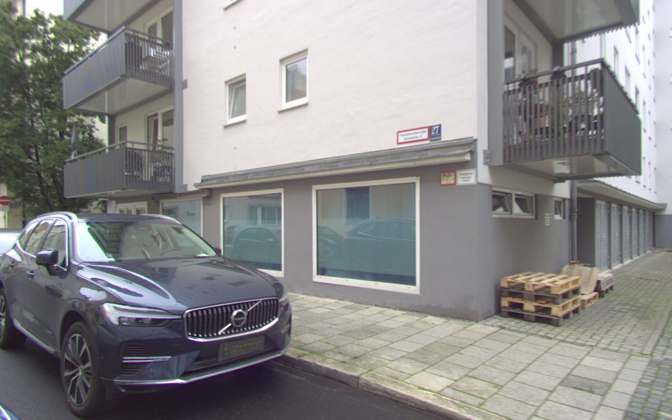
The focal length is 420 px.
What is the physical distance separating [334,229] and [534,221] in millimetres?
3690

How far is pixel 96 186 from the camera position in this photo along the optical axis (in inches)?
452

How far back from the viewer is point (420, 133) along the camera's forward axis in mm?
6390

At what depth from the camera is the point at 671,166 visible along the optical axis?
24.8 meters

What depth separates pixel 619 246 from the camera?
50.8 feet

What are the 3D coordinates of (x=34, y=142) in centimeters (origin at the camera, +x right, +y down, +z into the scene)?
(-1586, -344, 2221)

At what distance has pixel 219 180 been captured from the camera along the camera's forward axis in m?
10.1

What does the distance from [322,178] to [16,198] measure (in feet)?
74.3

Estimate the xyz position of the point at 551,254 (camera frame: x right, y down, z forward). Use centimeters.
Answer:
(434, 87, 830)

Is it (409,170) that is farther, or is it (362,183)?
(362,183)

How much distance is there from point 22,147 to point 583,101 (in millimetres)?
29376

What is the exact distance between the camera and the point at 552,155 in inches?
217

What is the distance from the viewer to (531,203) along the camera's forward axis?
7943 mm

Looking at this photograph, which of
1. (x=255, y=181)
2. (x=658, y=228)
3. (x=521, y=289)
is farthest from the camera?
(x=658, y=228)

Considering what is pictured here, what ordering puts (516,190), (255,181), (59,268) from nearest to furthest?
(59,268), (516,190), (255,181)

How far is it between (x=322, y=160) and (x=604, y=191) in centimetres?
850

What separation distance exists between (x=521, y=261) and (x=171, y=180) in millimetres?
8779

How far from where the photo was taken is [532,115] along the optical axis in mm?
6402

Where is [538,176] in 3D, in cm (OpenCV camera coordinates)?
(380, -60, 775)

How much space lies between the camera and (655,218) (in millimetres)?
25514

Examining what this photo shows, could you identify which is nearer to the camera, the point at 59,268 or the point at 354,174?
the point at 59,268

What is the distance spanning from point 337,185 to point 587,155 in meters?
3.89

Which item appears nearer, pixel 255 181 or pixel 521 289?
pixel 521 289
